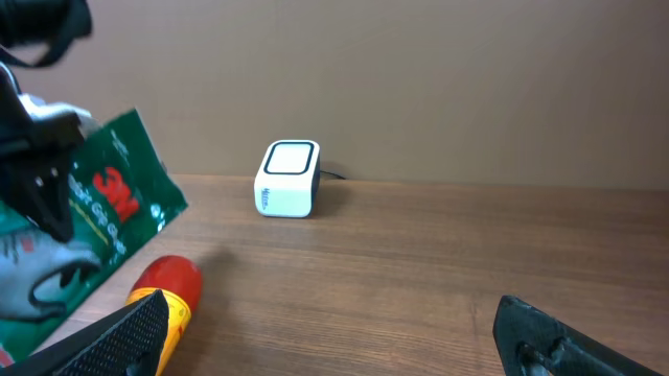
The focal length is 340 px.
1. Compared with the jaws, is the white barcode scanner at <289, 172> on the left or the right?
For the white barcode scanner at <289, 172>, it's left.
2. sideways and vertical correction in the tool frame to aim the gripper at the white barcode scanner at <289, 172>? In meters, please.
It's 0.068m left and 0.126m down.
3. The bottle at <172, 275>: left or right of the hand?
Pretty sure it's left.
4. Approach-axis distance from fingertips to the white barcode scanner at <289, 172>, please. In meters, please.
About 0.412m along the axis.
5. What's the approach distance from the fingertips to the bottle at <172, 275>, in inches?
7.2in ahead.
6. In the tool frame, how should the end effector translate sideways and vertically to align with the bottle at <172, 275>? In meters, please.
Shift 0.151m left and 0.137m down.
